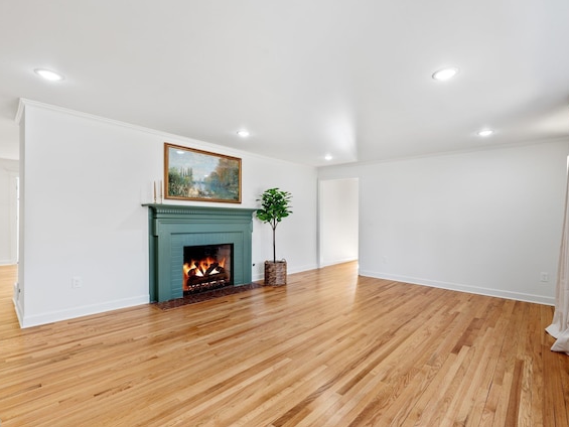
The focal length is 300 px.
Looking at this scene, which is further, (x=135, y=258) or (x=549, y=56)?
(x=135, y=258)

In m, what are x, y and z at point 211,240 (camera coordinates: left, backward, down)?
(1.16, -4.86, 0.43)

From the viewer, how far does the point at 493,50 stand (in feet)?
6.66

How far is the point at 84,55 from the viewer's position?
224cm

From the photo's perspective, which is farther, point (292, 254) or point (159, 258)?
point (292, 254)

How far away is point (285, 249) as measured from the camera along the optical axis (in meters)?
6.24

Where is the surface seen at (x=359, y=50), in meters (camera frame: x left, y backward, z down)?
(-0.52, -2.09, -1.14)

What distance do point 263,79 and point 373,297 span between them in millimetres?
3455

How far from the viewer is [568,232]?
2745mm

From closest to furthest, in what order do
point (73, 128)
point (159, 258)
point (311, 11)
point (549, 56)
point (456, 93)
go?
point (311, 11), point (549, 56), point (456, 93), point (73, 128), point (159, 258)

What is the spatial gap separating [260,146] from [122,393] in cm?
380

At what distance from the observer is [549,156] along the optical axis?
4.22m

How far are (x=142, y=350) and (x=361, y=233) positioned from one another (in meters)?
4.67

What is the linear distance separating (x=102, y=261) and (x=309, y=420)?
317 centimetres

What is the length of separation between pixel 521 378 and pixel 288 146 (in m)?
4.01

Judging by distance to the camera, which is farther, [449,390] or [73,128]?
[73,128]

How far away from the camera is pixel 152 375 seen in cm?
232

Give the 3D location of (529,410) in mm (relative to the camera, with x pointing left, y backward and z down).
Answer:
(-1562, -1871, 1256)

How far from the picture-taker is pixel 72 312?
352 centimetres

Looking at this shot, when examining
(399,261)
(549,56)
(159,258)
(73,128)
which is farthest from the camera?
(399,261)

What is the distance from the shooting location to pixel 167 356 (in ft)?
8.62

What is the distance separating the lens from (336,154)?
18.1 feet

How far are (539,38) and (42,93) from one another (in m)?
4.13
